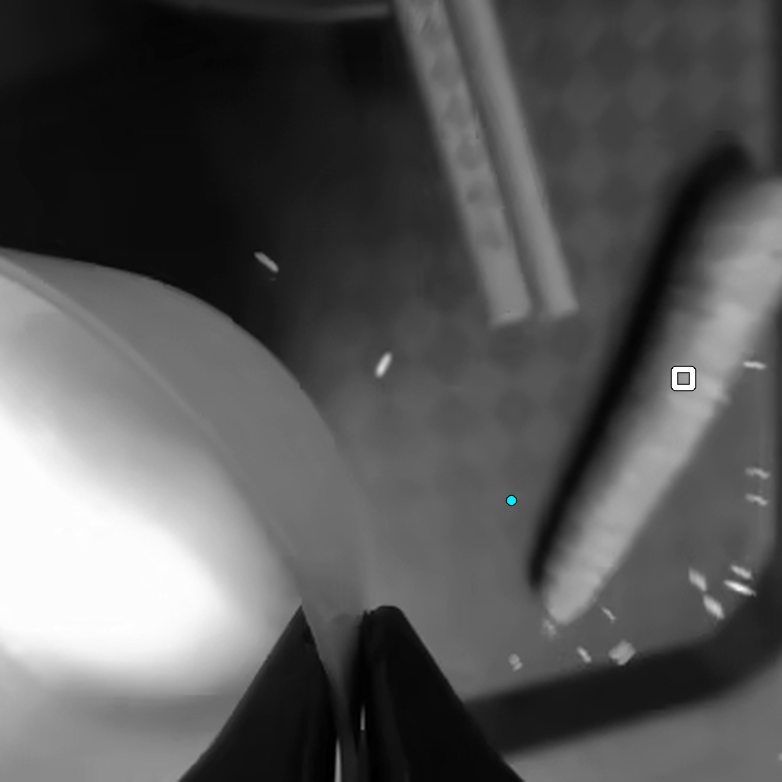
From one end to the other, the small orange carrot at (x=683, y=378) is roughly 128 mm.
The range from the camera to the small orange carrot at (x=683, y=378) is 176 mm.
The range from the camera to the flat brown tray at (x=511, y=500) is 197 mm.
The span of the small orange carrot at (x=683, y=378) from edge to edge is 22 mm.
